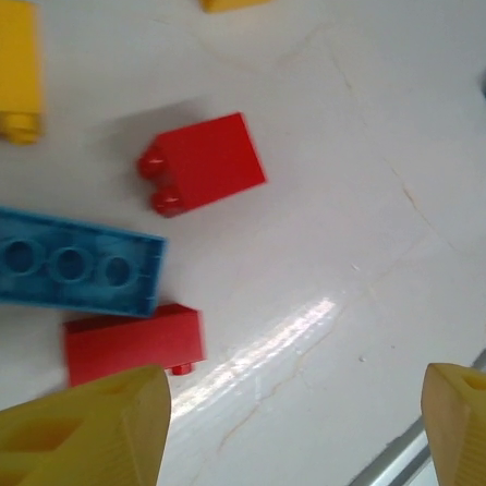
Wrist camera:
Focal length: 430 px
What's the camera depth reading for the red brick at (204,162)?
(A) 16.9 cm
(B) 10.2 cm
A
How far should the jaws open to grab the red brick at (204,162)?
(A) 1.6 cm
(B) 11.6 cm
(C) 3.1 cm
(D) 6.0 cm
C
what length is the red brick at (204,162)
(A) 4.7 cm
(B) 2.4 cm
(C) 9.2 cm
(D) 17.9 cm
A
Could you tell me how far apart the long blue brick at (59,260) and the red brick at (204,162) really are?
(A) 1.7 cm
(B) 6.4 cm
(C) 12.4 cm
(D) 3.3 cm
B
